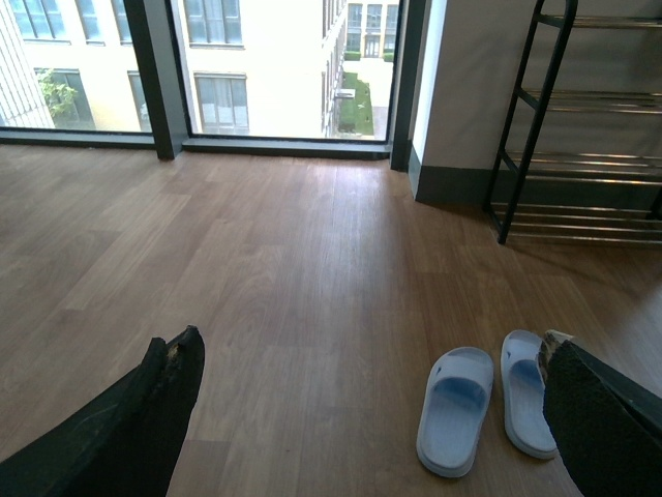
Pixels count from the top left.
- Depth reading at point [52, 269]?
A) 1.995 m
B) 4.288 m
C) 0.928 m
- C
- Which lies at the greater depth: point [499, 331] or point [189, 34]?
A) point [189, 34]
B) point [499, 331]
- A
- I want to know how far point [632, 359] is from the camera.
A) 0.307 m
B) 0.724 m
C) 0.471 m
D) 1.110 m
- B
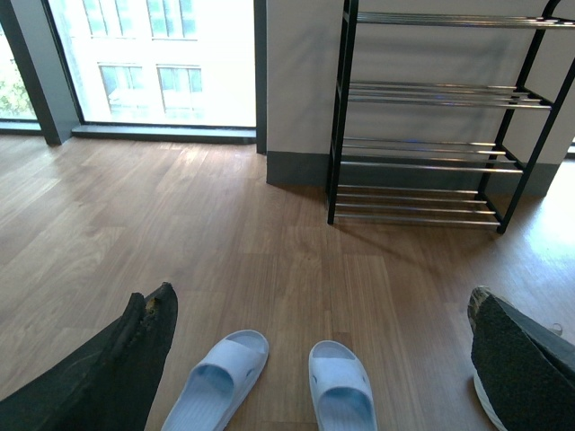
- Depth reading at point [336, 296]?
A) 1.440 m
B) 2.715 m
C) 0.764 m
- C
- Which lies at the greater depth: point [95, 402] or point [517, 63]?
A) point [517, 63]
B) point [95, 402]
- A
- I want to know how far point [565, 218] is from the camera.
A) 1.038 m
B) 2.178 m
- A
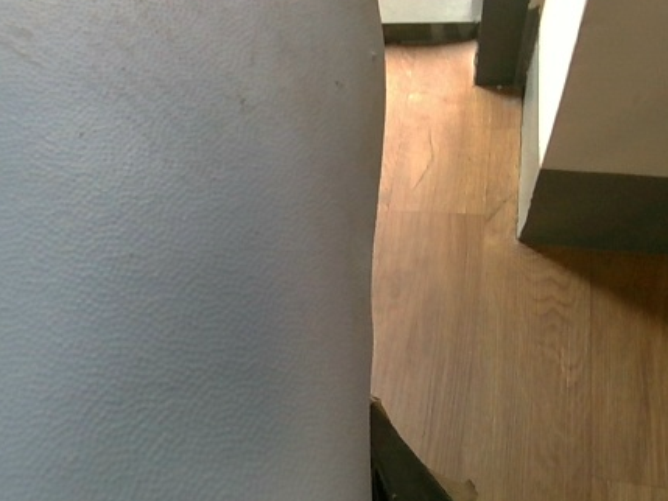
- Depth reading at the pale blue slide near [70, 293]?
A) 0.058 m
B) 0.113 m
- A
- Which lies at the greater depth: point [472, 139] or point [53, 170]?
A) point [53, 170]
B) point [472, 139]
- B
- I want to know how far point [172, 262] is from the camera.
A) 0.116 m
B) 0.218 m
C) 0.410 m
D) 0.061 m
- D
